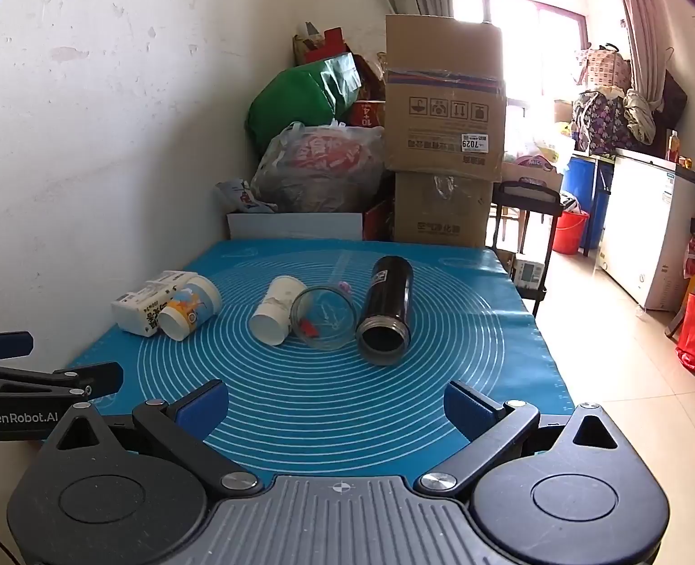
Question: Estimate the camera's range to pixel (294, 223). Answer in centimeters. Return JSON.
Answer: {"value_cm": 78.7}

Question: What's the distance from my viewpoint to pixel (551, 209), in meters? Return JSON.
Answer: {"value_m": 0.736}

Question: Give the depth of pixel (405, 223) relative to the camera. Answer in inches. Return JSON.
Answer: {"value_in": 32.0}

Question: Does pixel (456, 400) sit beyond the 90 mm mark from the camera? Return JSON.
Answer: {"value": true}

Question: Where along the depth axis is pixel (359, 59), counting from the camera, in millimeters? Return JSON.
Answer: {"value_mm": 1080}

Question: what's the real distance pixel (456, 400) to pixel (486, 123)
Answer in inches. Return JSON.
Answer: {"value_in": 25.4}

